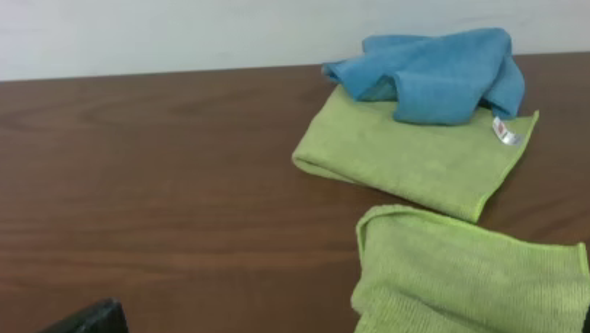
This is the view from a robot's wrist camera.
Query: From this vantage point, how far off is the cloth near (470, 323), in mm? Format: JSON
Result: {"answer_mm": 252}
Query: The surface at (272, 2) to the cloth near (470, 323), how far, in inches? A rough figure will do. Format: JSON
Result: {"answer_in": 18}
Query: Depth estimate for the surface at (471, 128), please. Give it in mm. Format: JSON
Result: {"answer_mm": 438}
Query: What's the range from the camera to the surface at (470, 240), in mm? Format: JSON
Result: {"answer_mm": 317}
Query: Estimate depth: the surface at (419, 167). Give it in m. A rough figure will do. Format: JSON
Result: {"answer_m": 0.38}
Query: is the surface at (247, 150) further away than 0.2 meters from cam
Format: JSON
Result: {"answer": true}
